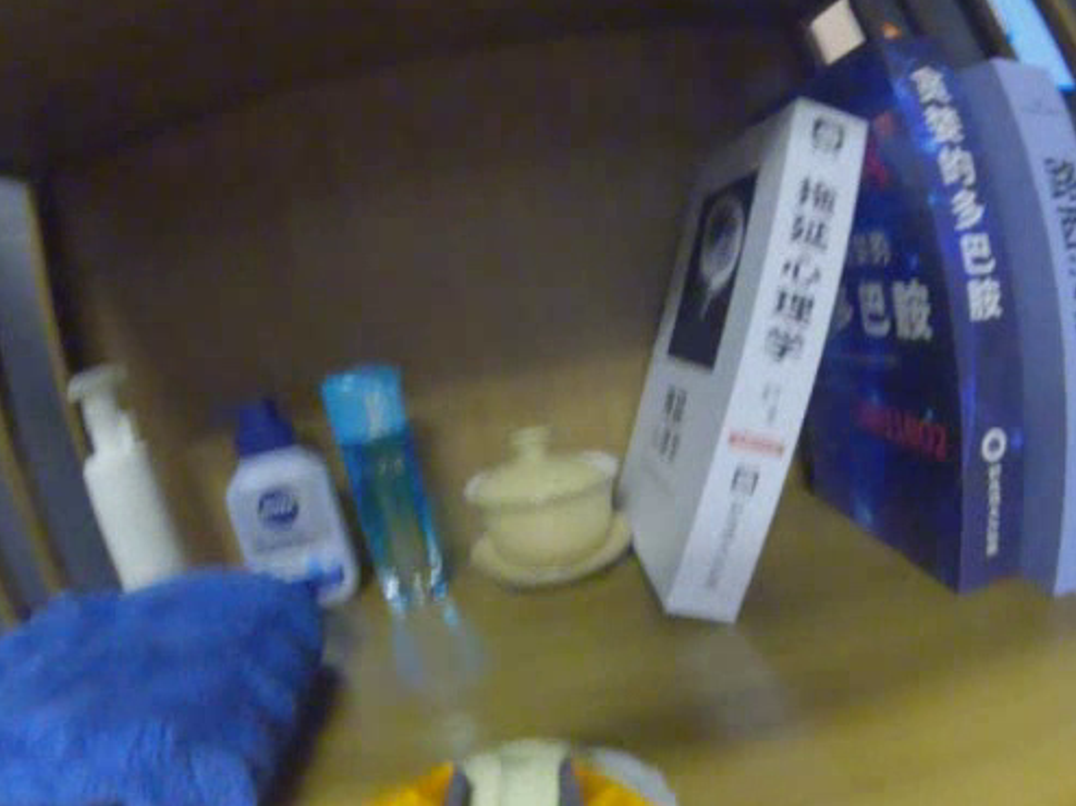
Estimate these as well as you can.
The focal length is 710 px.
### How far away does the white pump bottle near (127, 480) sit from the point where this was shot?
The depth is 14.7 in.

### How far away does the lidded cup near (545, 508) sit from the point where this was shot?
The depth is 13.6 in.

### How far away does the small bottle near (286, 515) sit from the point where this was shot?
The depth is 15.3 in.

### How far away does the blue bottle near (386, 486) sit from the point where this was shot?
The depth is 14.5 in.

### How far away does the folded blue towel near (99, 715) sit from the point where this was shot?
The depth is 7.3 in.

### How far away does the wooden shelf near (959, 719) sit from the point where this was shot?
The depth is 7.7 in.

